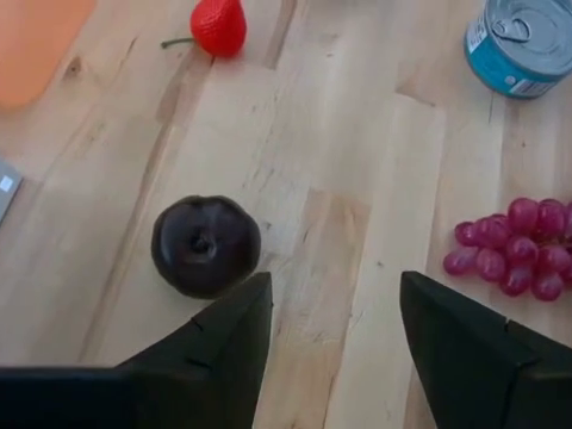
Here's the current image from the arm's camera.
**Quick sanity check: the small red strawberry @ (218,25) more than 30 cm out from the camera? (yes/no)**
No

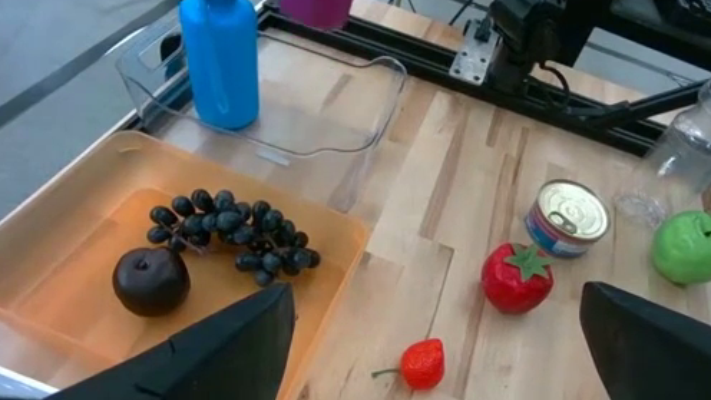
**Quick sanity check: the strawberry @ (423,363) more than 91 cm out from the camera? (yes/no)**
No

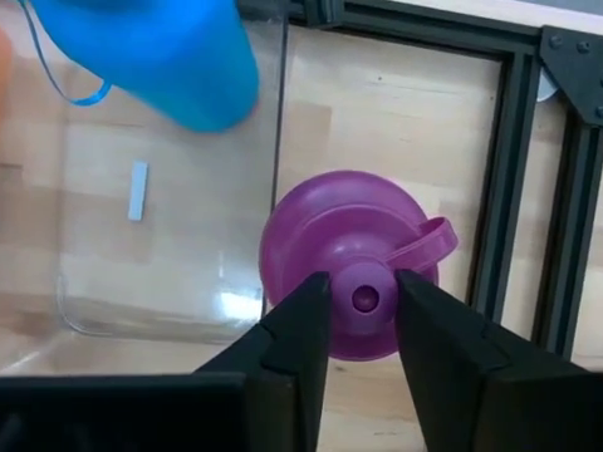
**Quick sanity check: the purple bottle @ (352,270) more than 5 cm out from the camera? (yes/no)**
Yes

